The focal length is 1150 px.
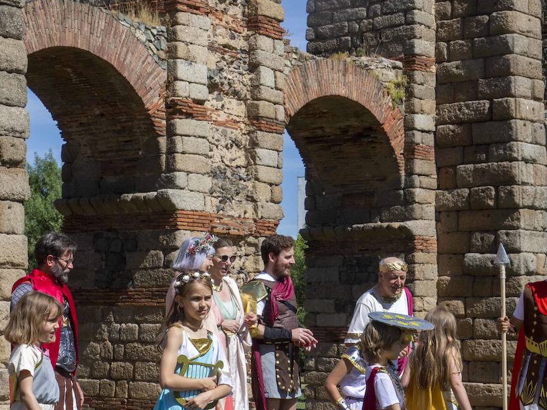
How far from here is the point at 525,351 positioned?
335 inches

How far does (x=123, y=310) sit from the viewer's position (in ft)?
45.8

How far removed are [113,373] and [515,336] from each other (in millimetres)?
6407

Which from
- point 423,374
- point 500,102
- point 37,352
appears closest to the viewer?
point 37,352

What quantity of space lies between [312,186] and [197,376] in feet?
43.2

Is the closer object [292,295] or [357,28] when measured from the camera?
[292,295]

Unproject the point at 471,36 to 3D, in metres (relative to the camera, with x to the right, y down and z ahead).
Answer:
(2.99, -2.55, 17.70)

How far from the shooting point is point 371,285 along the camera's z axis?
1796 cm

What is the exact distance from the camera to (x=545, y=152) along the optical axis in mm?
17586

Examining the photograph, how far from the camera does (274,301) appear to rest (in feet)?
26.3

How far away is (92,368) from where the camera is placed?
46.6 feet

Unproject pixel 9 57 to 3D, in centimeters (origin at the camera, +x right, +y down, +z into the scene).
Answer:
(-226, -126, 975)

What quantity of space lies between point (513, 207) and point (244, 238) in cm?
468

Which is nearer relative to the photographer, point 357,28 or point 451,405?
point 451,405

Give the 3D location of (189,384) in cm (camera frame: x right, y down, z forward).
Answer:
(-40, 86, 546)

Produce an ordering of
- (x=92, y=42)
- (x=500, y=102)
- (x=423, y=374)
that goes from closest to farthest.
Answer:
(x=423, y=374) → (x=92, y=42) → (x=500, y=102)

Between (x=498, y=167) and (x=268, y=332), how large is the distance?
999 centimetres

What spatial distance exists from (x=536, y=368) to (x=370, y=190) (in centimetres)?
970

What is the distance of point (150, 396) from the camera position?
1357 cm

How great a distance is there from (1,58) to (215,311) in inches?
155

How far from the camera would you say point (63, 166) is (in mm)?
14654

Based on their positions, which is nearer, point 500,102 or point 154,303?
point 154,303

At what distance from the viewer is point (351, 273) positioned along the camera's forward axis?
18124 mm
